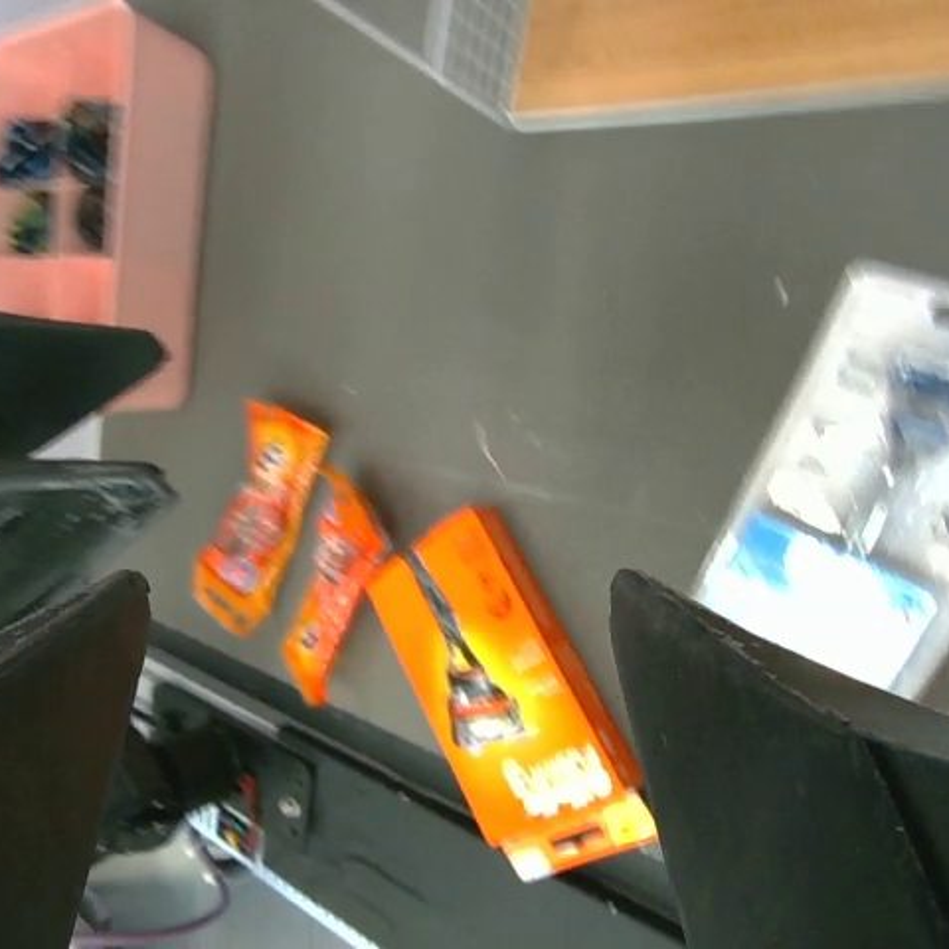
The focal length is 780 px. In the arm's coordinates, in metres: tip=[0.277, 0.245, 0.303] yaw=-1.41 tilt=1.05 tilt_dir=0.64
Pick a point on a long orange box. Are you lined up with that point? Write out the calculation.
Long orange box: pixel (540, 756)
Spot straight below the gripper: (747, 530)
Offset right in the picture ≈ -0.110 m
Offset up in the picture ≈ -0.131 m
Picture right, in the arm's axes = (cos(yaw), sin(yaw)) = (cos(-1.41), sin(-1.41)) = (0.160, -0.987)
Picture up, in the arm's axes = (-sin(yaw), cos(yaw)) = (0.987, 0.160)
Move = offset right · picture right + offset up · picture up = -0.110 · (0.160, -0.987) + (-0.131) · (0.987, 0.160) = (-0.147, 0.088) m
Goal = tip + move = (0.277, 0.245) + (-0.147, 0.088) = (0.130, 0.333) m
Length of the move = √((-0.147)² + 0.088²) = 0.171 m
Lined up (within 0.02 m)? 0.171 ≥ 0.02, so no
